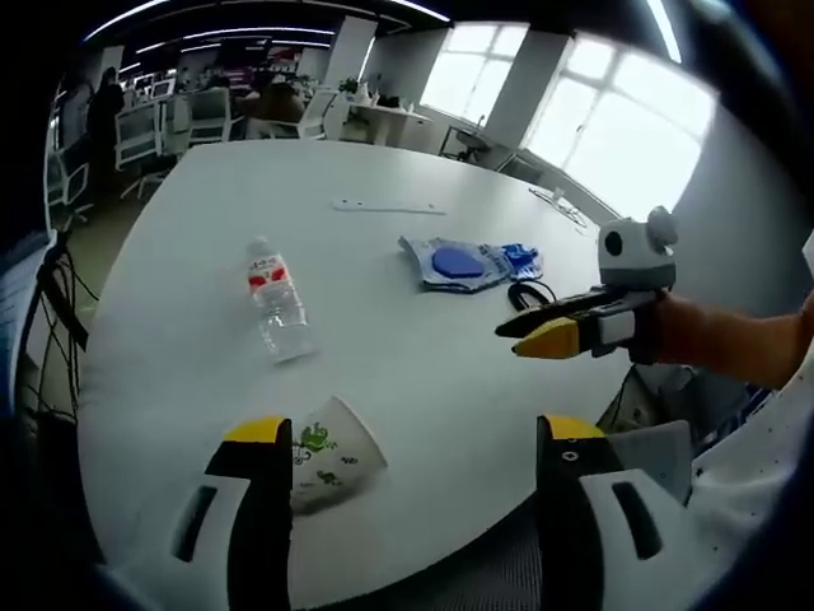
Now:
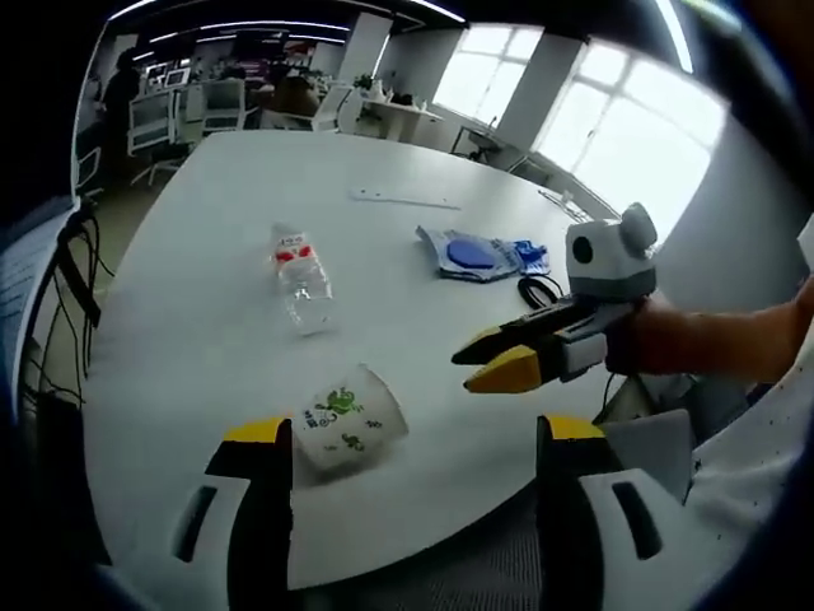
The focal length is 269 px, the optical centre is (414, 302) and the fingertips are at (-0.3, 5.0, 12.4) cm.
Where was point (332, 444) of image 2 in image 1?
[308, 482]
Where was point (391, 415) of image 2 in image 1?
[366, 450]
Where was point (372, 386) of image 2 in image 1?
[345, 421]
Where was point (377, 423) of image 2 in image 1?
[352, 459]
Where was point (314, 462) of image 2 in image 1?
[293, 498]
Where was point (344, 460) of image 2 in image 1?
[321, 495]
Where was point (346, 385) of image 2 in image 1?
[320, 420]
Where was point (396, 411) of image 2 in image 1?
[372, 446]
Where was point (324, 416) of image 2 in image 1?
[298, 454]
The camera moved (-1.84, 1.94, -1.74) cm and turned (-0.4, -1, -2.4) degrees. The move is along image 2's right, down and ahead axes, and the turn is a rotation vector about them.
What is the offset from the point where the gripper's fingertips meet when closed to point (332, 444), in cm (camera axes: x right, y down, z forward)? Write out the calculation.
Match in image 1: (308, 482)
Lens distortion: too large to triangulate
Estimated depth ≈ 16.8 cm
Right of the camera ≈ -5.9 cm
Down from the camera ≈ 10.3 cm
From the fingertips = (right, down, depth) - fingertips = (-5.9, 10.3, 16.8) - (-0.3, 5.0, 12.4) = (-5.6, 5.3, 4.4) cm
Between the fingers? no
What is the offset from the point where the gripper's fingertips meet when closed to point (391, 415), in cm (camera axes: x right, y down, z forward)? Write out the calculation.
Match in image 1: (366, 450)
Lens distortion: too large to triangulate
Estimated depth ≈ 19.2 cm
Right of the camera ≈ -1.8 cm
Down from the camera ≈ 8.7 cm
From the fingertips = (right, down, depth) - fingertips = (-1.8, 8.7, 19.2) - (-0.3, 5.0, 12.4) = (-1.5, 3.7, 6.8) cm
Between the fingers? no
